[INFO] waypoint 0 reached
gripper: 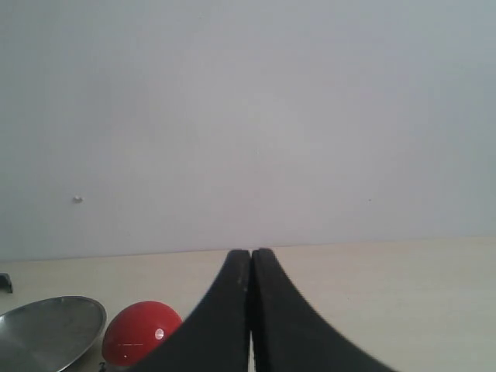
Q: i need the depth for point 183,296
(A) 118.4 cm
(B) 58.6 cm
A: (B)
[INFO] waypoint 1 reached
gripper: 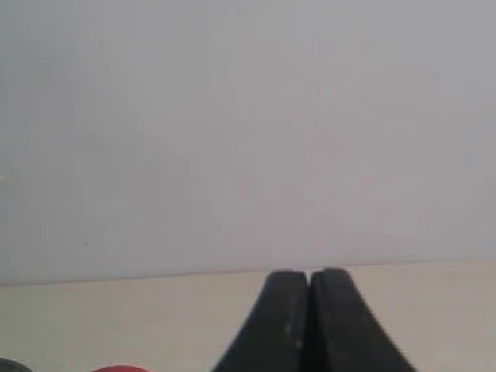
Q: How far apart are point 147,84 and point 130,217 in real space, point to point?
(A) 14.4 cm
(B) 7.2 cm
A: (A)
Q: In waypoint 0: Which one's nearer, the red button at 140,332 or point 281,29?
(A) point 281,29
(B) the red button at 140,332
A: (B)
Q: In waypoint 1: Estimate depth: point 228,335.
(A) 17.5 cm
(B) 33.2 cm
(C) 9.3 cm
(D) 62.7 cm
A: (D)
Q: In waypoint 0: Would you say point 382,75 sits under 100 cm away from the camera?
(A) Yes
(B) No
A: (A)
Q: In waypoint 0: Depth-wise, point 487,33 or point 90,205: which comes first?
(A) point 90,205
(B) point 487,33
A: (B)
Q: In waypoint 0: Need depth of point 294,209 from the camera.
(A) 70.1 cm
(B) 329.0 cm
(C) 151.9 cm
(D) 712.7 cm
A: (A)
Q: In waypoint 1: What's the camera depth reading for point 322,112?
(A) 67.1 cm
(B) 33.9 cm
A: (A)
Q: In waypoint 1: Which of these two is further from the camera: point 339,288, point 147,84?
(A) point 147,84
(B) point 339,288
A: (A)
